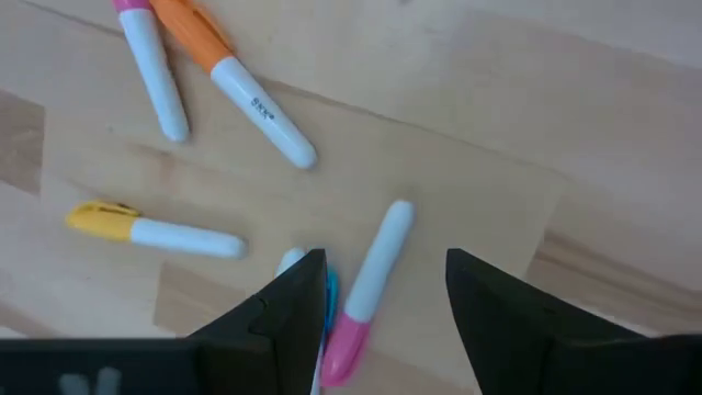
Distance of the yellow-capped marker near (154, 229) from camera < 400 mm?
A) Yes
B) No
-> A)
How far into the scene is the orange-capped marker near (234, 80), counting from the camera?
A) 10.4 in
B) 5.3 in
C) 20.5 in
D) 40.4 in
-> B)
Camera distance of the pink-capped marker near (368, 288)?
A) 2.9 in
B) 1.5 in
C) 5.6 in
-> C)
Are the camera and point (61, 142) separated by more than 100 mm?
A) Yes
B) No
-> A)
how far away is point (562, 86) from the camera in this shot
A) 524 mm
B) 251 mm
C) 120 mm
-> C)
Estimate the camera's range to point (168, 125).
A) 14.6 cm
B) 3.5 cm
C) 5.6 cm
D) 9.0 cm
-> A)
